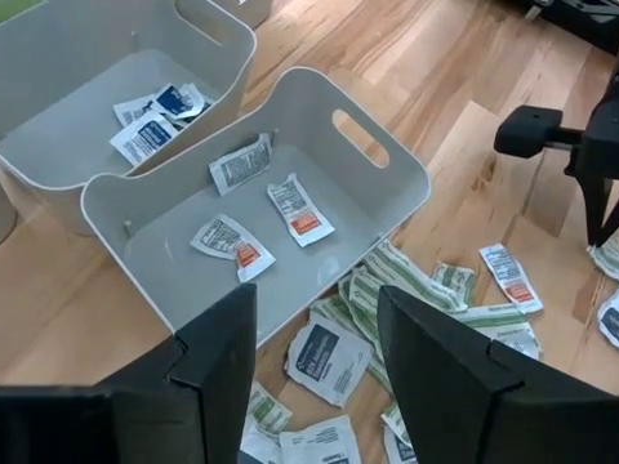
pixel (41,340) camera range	26 centimetres
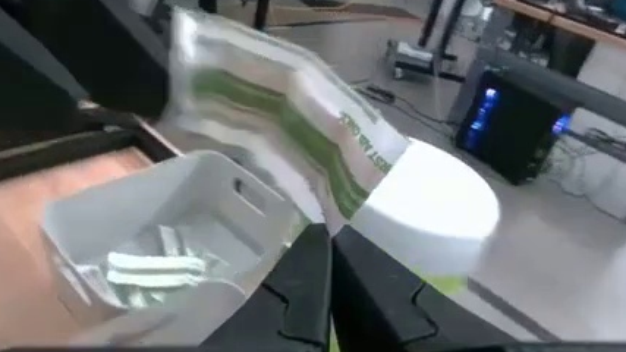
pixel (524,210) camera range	247 centimetres
